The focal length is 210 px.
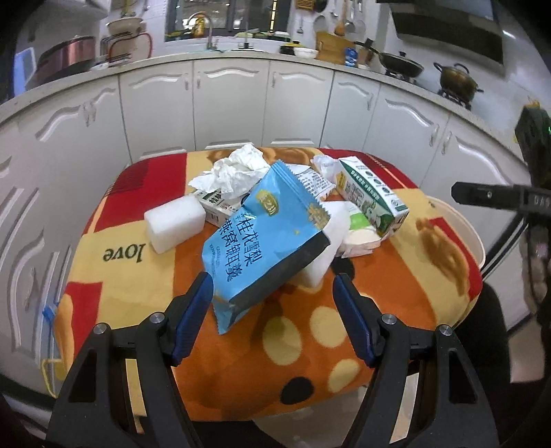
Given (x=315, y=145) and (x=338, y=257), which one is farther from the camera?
(x=315, y=145)

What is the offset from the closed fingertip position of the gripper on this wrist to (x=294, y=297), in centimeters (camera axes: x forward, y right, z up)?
(4.5, 2.0, -2.7)

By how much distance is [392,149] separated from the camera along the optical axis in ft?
2.97

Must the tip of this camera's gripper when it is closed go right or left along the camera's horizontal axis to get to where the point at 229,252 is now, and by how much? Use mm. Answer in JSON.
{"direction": "left", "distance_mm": 29}

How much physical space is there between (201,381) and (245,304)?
7.1cm

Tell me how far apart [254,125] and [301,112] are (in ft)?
1.11

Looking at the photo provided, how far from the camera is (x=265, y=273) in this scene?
12.2 centimetres

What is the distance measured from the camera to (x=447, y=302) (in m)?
0.17

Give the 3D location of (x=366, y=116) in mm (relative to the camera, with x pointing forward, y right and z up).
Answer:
(1008, 535, 621)

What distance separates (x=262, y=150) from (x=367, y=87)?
39.46 inches

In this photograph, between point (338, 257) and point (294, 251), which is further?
point (338, 257)

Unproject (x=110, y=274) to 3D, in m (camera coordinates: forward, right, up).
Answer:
(0.165, -0.165, -0.050)

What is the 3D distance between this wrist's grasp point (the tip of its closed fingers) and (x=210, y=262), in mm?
46

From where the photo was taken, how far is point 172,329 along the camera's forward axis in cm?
6.8

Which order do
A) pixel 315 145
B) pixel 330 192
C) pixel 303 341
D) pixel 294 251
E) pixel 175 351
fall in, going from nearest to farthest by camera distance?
1. pixel 175 351
2. pixel 294 251
3. pixel 303 341
4. pixel 330 192
5. pixel 315 145

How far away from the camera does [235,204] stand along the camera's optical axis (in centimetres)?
21.9

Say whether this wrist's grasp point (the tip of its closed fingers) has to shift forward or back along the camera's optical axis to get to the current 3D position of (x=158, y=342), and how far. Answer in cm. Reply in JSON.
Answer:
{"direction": "back", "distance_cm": 7.1}

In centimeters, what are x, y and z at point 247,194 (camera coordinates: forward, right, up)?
(21.8, -2.7, 3.2)

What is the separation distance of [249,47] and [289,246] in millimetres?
1738

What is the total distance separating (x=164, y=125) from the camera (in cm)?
106.6

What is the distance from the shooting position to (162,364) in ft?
0.16

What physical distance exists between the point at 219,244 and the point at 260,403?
0.396ft

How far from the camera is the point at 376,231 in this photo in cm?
21.4

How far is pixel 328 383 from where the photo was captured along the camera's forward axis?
12.2 centimetres

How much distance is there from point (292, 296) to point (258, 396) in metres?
0.09

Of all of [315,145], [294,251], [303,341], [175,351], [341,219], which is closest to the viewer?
[175,351]
